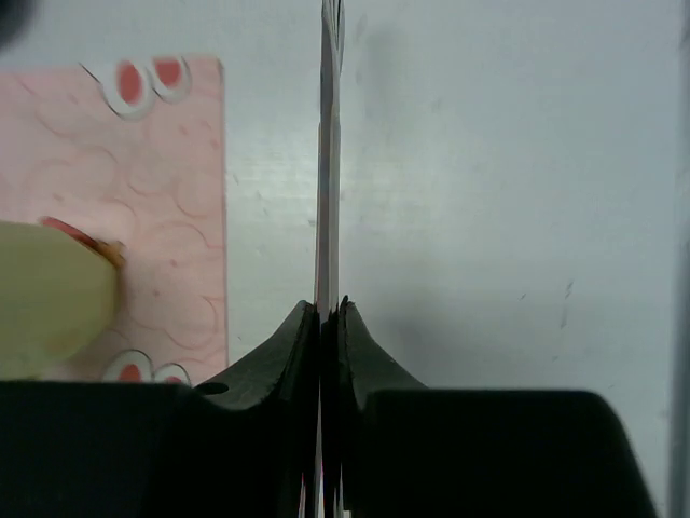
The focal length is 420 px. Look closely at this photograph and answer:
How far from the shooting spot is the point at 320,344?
0.419 feet

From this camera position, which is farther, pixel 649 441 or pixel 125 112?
pixel 125 112

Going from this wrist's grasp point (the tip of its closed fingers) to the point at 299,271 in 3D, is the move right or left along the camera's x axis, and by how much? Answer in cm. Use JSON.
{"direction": "left", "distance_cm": 2.0}

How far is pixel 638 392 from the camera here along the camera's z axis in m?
0.224

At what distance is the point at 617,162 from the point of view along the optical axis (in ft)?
0.727

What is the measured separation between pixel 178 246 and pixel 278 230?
61 millimetres

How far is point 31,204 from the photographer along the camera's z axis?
0.841 feet

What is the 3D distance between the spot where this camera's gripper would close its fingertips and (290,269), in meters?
0.096

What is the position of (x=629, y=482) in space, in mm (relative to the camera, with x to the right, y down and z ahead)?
(20, 16, 30)

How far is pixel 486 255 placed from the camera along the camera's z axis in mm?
230

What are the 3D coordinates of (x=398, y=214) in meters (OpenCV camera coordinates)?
(0.029, -0.028, 0.234)

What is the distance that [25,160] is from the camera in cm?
25.6

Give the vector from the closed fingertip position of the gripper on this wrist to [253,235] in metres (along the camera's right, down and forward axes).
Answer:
(-0.046, -0.034, 0.093)

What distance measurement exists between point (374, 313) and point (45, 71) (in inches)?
9.65

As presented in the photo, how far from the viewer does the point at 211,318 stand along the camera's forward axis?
247 millimetres

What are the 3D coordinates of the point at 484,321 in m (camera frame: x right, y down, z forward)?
(0.076, 0.030, 0.231)

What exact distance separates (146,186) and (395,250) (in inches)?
5.95

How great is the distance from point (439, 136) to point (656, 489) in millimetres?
223

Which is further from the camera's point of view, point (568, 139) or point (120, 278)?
point (120, 278)

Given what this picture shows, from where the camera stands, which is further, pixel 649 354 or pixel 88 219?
pixel 88 219

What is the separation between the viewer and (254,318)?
244mm

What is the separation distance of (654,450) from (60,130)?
386 millimetres

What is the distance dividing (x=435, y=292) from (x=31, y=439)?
215 mm

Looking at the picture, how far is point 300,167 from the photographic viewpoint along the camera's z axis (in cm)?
23.9

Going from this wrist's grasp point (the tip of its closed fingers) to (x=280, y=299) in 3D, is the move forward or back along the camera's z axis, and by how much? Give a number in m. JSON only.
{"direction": "forward", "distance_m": 0.093}
